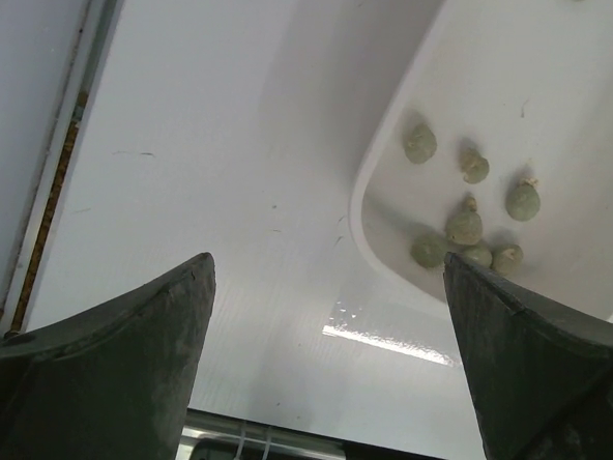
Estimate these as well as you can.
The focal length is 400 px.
> From the jaws, how far left or right is the white tray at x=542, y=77?
right by 0.195 meters
> How far must the end effector move forward until its tips are level with the white tray?
0.249 meters
